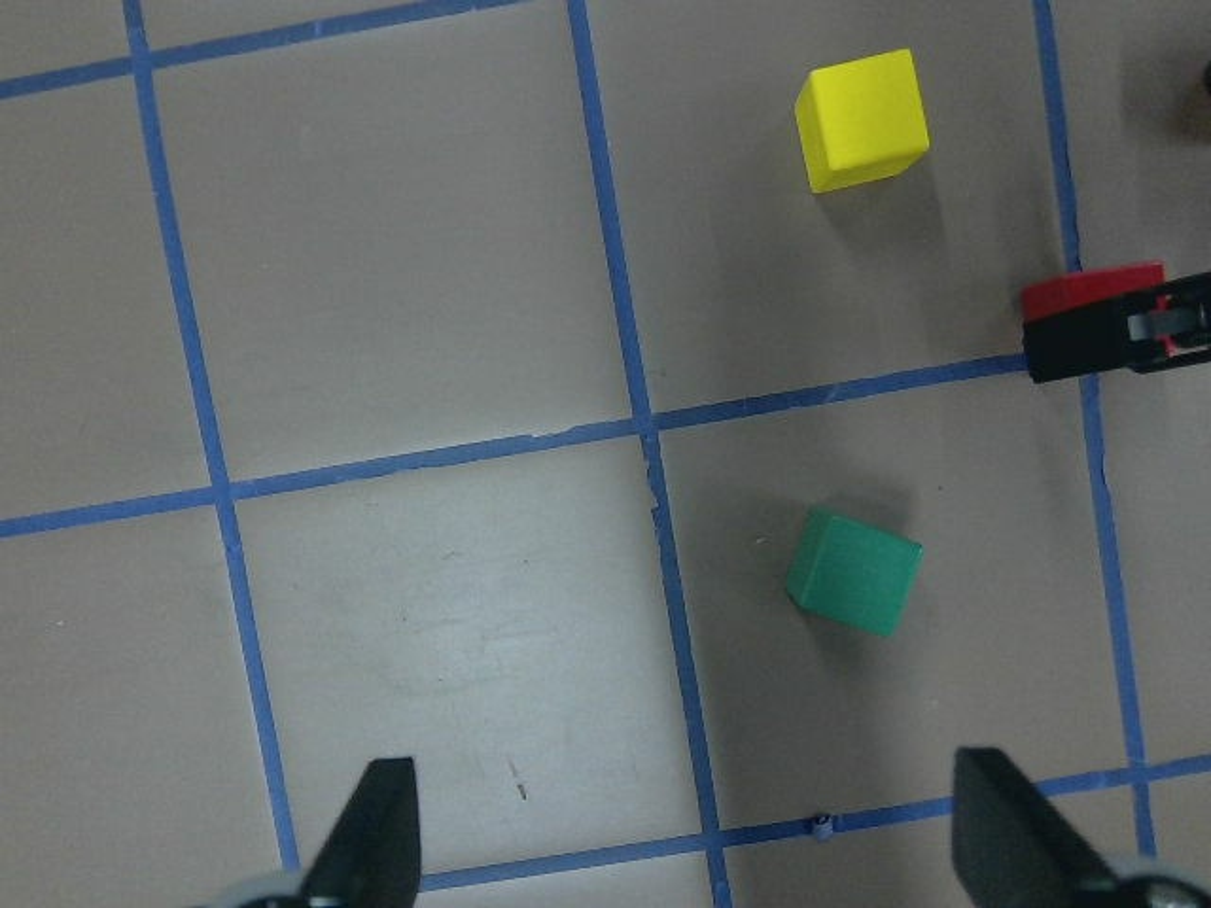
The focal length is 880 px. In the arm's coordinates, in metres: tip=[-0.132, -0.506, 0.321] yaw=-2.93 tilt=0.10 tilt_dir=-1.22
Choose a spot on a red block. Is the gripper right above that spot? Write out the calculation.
Red block: pixel (1079, 288)
Where the gripper would land: (647, 552)
Offset right in the image ≈ 0.211 m
Offset up in the image ≈ 0.132 m
Image right, in the arm's axes = (cos(yaw), sin(yaw)) = (cos(-2.93), sin(-2.93)) = (-0.978, -0.210)
Image up, in the arm's axes = (-sin(yaw), cos(yaw)) = (0.210, -0.978)
Move = offset right × image right + offset up × image up = 0.211 × (-0.978, -0.210) + 0.132 × (0.210, -0.978) = (-0.179, -0.173) m
Goal = tip + move = (-0.132, -0.506) + (-0.179, -0.173) = (-0.311, -0.679) m
Distance to move = √((-0.179)² + (-0.173)²) = 0.249 m
Lined up (within 0.02 m)? 0.249 ≥ 0.02, so no
